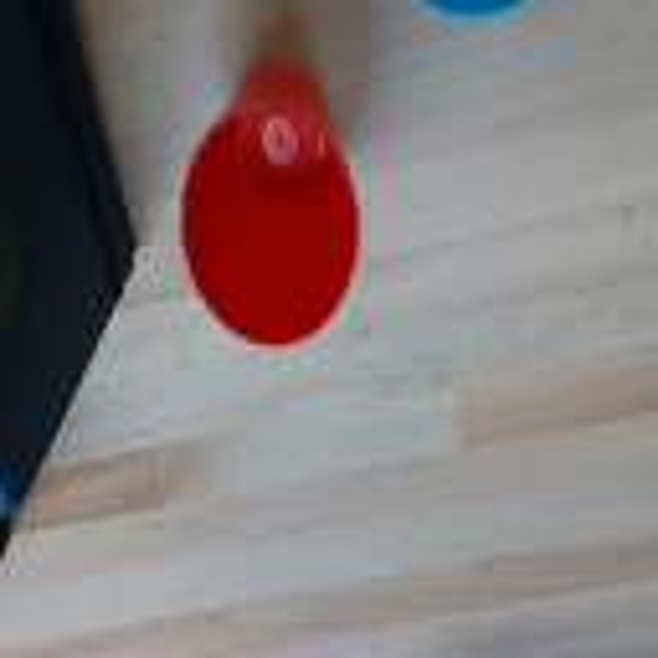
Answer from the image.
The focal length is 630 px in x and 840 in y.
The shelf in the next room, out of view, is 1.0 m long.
Query: Check the photo: how much farther is the point at x=382, y=131 than the point at x=290, y=95 in cm? Number only.
Result: 7
Query: I want to know how far the red cup seen at x=269, y=228 is from the point seen at x=53, y=233. [cm] Number only.
Result: 9
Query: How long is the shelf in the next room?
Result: The shelf is 1.0 m long.
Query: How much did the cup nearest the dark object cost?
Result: Can't tell from the photo.
Query: How far back from the lens is the point at x=53, y=547 in cm? Number only.
Result: 40
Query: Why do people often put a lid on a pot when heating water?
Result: A lid traps heat, so the water boils faster.
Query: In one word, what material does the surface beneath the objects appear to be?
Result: Wood
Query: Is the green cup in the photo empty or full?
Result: The empty cup in the photo is red, not green.
Query: From where the camera stands, is the red cup seen at x=269, y=228 or the point seen at x=53, y=233 closer?
Result: point seen at x=53, y=233
